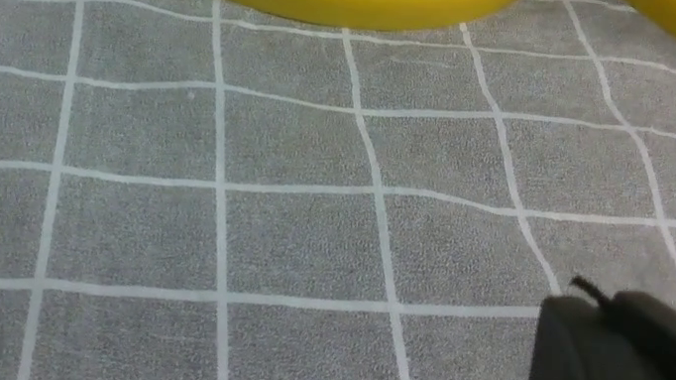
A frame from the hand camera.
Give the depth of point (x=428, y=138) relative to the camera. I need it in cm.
29.7 cm
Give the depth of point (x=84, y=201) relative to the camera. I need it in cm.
24.3 cm
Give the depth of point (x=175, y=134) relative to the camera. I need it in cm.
26.9 cm
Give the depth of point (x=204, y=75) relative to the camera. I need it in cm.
29.0 cm
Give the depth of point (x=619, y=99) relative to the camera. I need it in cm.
33.7 cm
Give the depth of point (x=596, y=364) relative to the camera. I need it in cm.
10.1 cm
